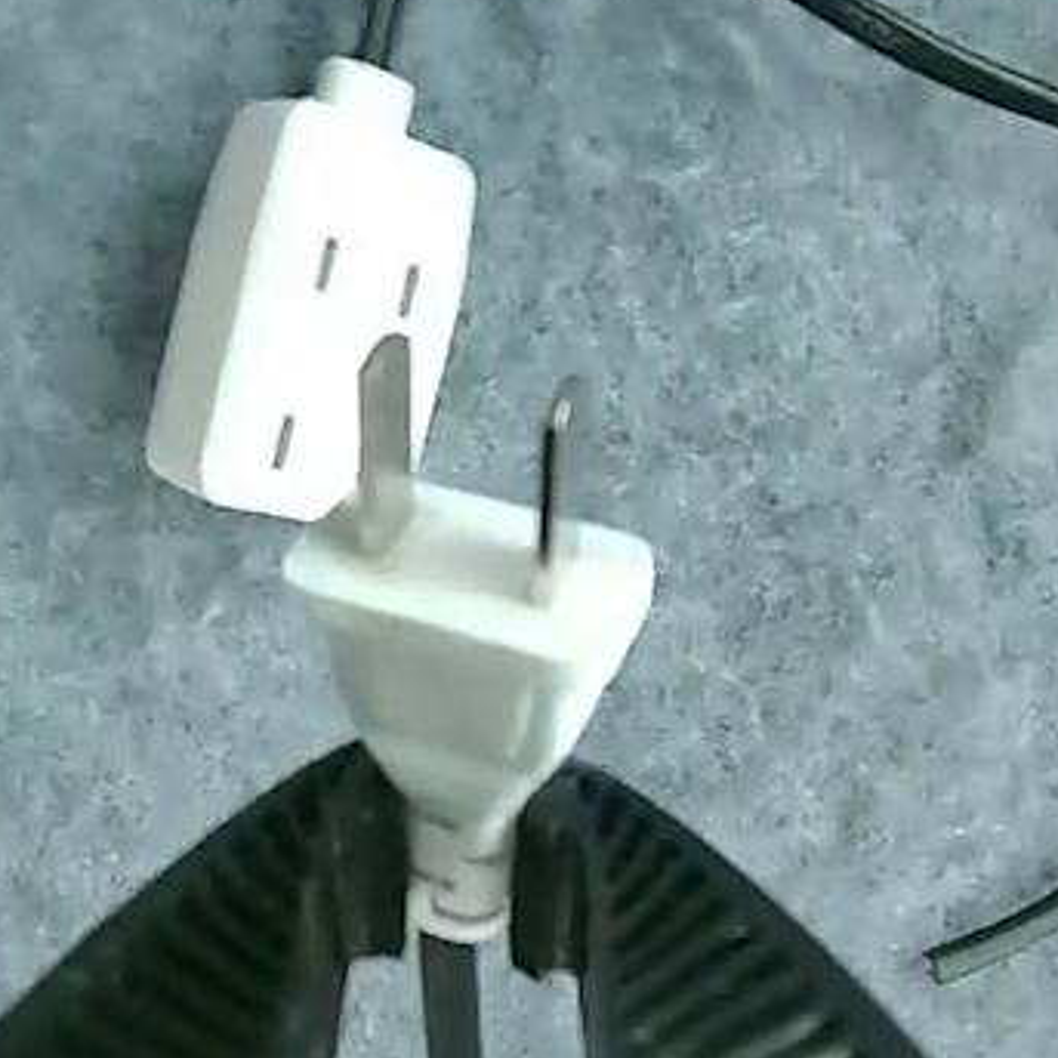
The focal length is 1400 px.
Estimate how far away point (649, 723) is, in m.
0.226
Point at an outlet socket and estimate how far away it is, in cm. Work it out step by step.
Location: (309, 303)
Edges: (265, 514), (377, 68)
Size in the image = √((377 − 265)² + (514 − 68)²) = 460 px
Real size ≈ 6.0 cm
Distance from the camera = focal length × real size / size in the image = 1400 × 6.0 / 460 = 18.3 cm
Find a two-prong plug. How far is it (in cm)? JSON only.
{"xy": [470, 621], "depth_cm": 10.1}
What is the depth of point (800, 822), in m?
0.234
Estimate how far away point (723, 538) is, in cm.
22.8
